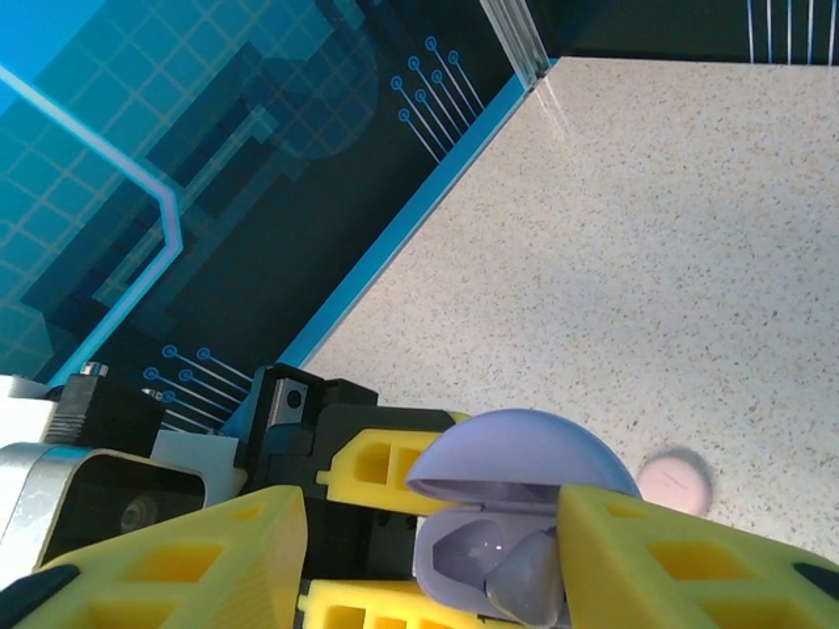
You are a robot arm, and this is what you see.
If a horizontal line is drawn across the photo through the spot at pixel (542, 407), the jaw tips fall below it.
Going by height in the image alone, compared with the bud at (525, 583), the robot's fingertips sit higher.
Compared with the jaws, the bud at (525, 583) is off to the right.
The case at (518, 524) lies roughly 17 mm from the fingertips.
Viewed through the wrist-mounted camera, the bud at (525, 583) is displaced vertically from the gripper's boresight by 8 mm down.
